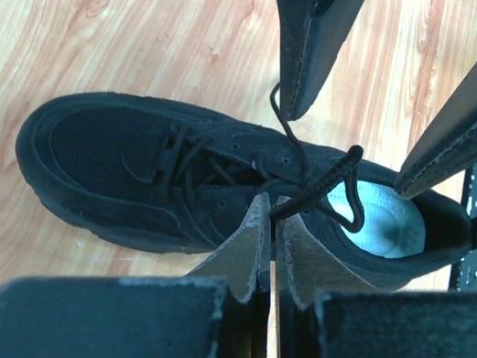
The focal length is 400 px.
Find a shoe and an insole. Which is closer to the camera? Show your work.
Shoe: at (146, 168), depth: about 21.5 cm
Insole: at (391, 236), depth: about 27.3 cm
Depths: 21.5 < 27.3
Closer to the camera: shoe
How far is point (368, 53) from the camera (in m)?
0.38
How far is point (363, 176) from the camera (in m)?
0.25
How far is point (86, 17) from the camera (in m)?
0.30
